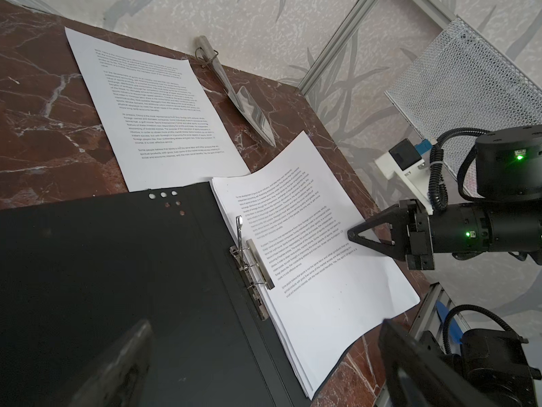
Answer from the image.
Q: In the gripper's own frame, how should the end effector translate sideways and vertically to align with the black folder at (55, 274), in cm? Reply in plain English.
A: The gripper should go 18.9 cm to the left and 6.0 cm down.
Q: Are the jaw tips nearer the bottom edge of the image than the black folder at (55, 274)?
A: Yes.
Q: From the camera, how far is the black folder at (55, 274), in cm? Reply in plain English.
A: Its depth is about 20.7 cm.
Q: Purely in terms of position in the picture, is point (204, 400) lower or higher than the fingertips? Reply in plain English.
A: Point (204, 400) is lower in the picture.
